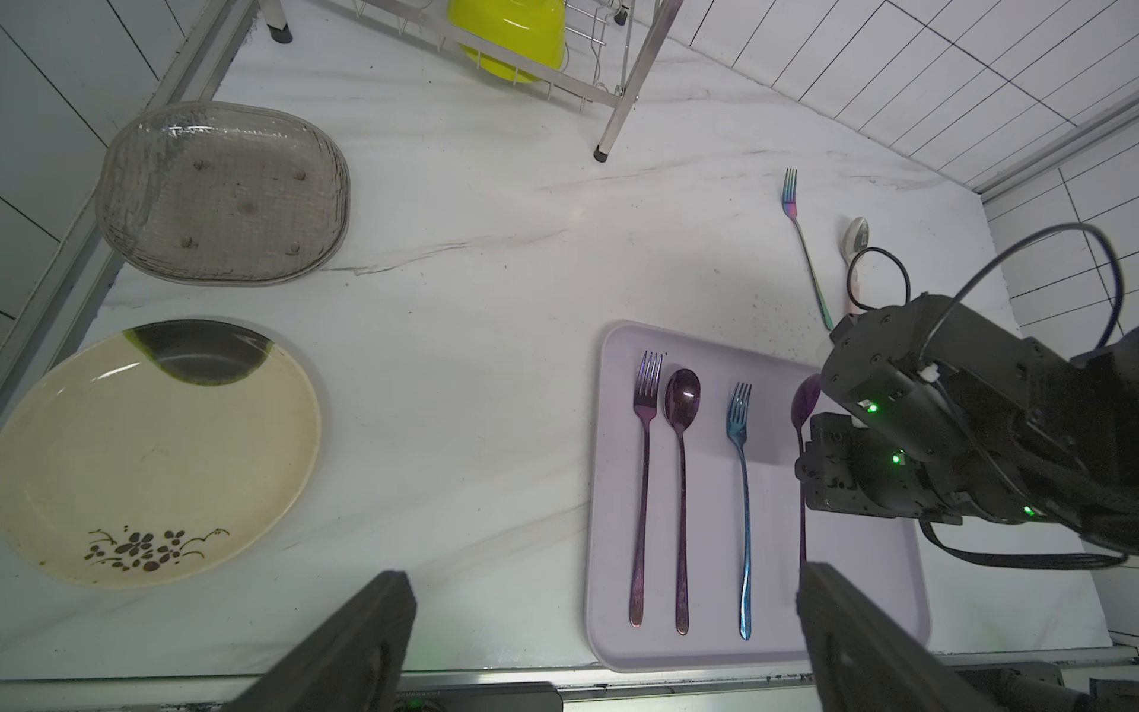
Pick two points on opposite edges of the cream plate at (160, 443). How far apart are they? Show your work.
Physical size ≈ 14.9 cm
Opposite edges: (160, 323), (160, 583)
Size in pixels = 583 − 323 = 260 px
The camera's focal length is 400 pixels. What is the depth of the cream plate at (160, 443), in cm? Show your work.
Distance = focal length × physical size / size in pixels = 400 × 14.9 / 260 = 22.9 cm
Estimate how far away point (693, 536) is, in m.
0.360
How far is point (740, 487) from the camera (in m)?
0.391
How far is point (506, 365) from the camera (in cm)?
34.5
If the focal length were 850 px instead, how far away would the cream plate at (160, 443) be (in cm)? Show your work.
Distance = focal length × physical size / size in pixels = 850 × 14.9 / 260 = 48.7 cm
